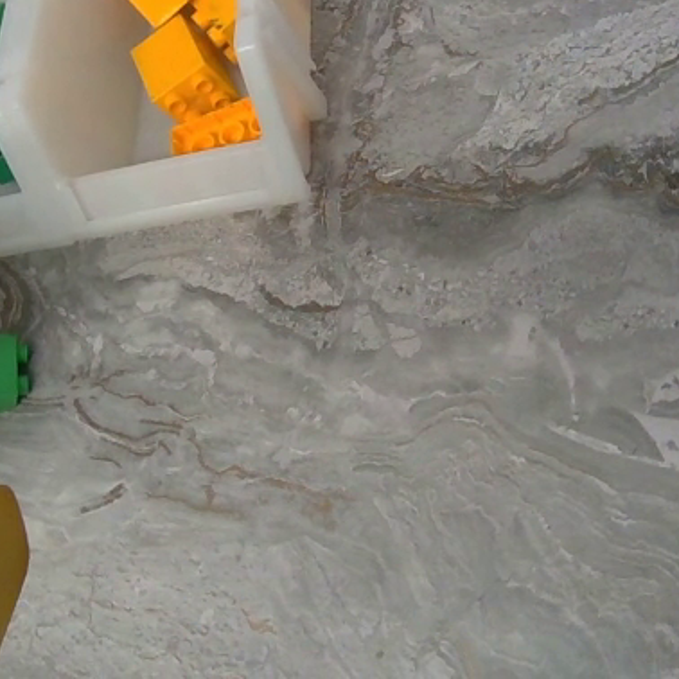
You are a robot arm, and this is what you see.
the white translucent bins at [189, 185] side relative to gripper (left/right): Left.
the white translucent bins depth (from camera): 29.8 cm.
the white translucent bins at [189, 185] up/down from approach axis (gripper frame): Down: 3.1 cm.
